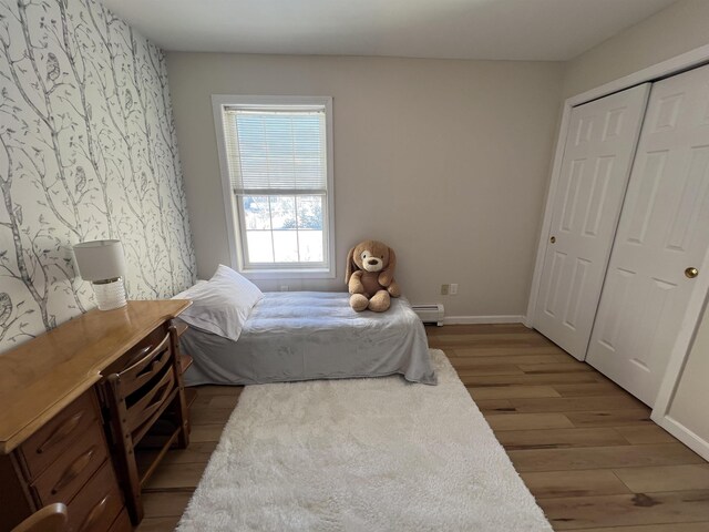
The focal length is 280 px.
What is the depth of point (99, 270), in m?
1.407
